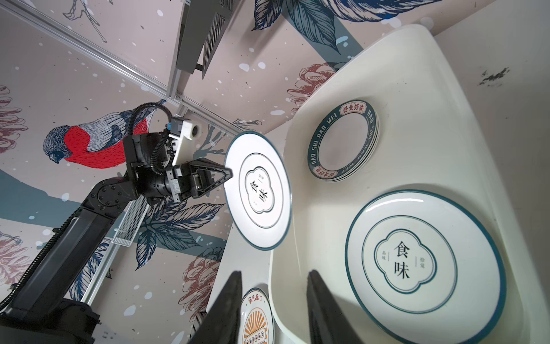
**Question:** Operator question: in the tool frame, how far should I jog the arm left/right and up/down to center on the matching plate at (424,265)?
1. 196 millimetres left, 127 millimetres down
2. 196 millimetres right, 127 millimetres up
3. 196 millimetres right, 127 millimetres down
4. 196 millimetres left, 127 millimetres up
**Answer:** 3

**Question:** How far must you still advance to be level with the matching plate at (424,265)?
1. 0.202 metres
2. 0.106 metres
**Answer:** 2

